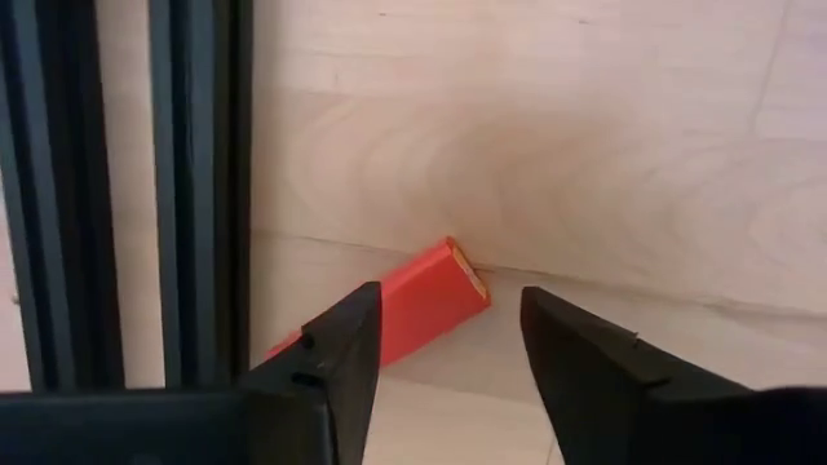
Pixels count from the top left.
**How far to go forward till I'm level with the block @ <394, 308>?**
1.8 centimeters.

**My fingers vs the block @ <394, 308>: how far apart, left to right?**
Left by 1.7 centimeters.

